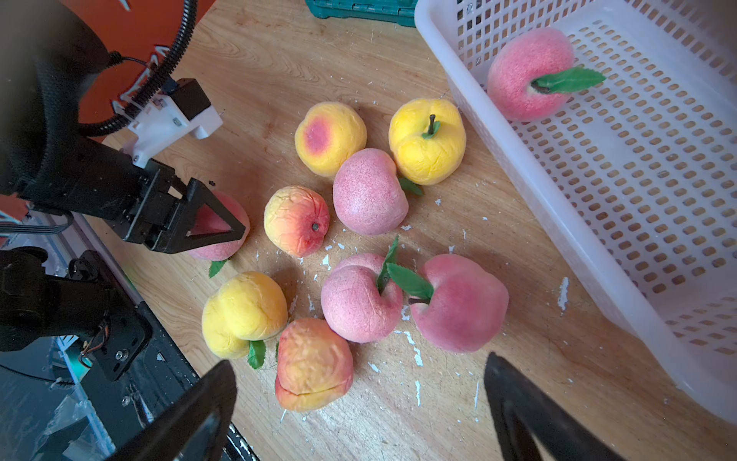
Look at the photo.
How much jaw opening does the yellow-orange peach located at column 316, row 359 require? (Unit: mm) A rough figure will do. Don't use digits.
sixty-five millimetres
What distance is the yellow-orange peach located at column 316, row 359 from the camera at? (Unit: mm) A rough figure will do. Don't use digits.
two hundred fifteen millimetres
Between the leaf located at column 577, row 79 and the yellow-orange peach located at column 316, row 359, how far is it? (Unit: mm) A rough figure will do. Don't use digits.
three hundred five millimetres
